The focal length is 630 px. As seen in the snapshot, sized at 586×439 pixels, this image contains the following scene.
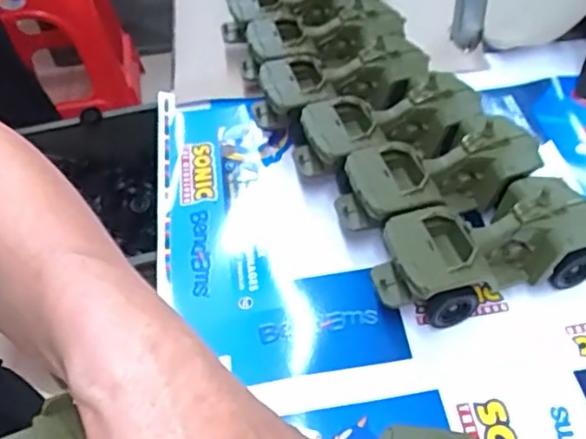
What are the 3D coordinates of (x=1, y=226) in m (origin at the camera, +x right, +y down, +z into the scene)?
(-0.101, 0.002, 0.226)

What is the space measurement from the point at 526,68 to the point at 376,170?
30.1 cm

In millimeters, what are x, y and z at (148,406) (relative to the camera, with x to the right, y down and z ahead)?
(-38, 49, 169)

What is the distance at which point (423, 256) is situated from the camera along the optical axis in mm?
488

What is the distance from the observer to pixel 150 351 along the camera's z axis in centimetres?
18.0

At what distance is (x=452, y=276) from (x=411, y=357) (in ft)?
0.264

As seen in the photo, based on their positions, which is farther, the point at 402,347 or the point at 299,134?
the point at 299,134

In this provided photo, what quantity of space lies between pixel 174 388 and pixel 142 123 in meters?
1.275

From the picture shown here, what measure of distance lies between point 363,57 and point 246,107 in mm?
156

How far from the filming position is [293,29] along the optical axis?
0.722 metres

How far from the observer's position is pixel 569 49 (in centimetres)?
74.4

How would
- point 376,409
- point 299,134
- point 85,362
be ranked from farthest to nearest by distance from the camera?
1. point 299,134
2. point 376,409
3. point 85,362

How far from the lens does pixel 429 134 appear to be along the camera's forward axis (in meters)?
0.612

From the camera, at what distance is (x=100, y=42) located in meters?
1.568

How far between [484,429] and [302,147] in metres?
0.304

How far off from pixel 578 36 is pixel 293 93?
371mm

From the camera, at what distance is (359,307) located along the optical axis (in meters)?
0.537

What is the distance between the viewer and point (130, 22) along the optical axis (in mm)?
1908

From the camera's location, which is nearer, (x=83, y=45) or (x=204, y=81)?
(x=204, y=81)

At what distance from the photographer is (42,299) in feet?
0.664

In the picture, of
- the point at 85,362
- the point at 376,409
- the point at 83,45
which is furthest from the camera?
the point at 83,45

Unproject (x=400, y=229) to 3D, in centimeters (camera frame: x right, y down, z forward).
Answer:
(8.8, 0.8, 51.5)

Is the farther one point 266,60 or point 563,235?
point 266,60
